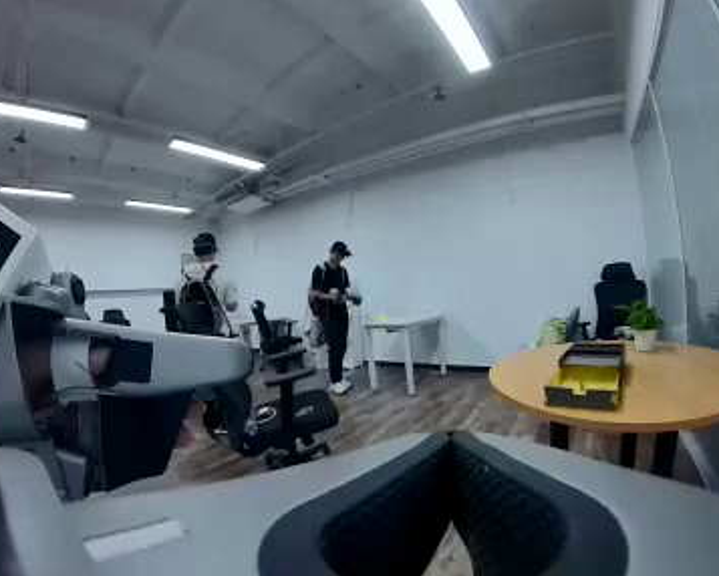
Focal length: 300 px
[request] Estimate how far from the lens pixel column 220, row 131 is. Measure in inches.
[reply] 178.6 in
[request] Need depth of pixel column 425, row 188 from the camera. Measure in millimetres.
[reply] 3818 mm
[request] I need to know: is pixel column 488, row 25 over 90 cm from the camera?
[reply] Yes
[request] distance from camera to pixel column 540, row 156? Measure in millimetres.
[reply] 2815 mm
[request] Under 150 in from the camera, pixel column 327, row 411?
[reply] Yes
